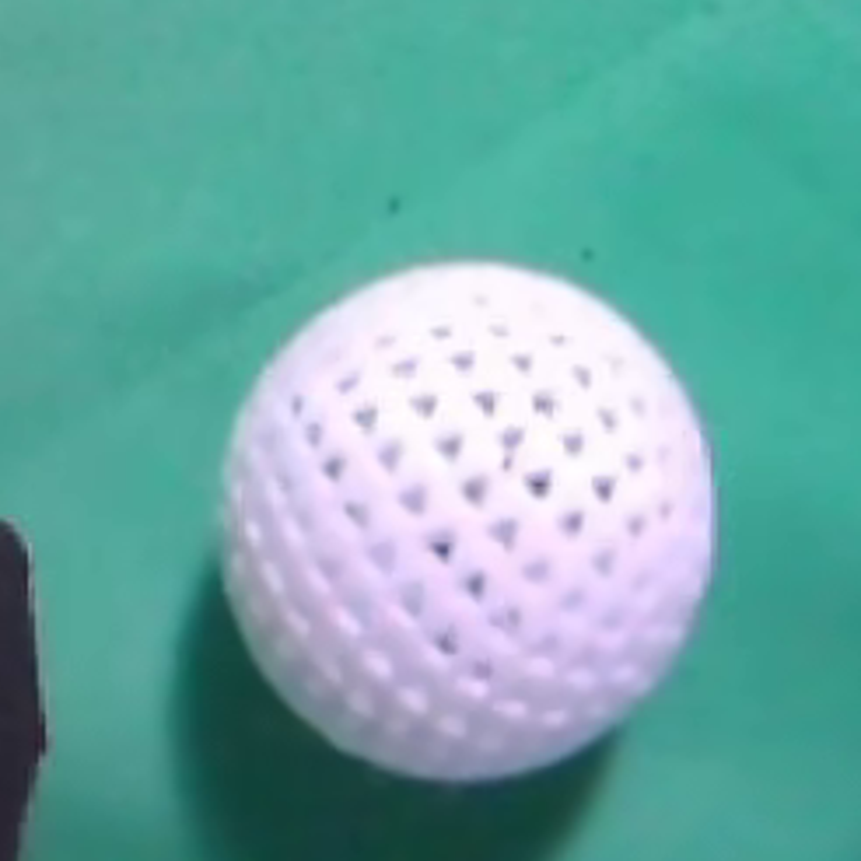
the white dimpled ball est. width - 37 mm
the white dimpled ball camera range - 122 mm
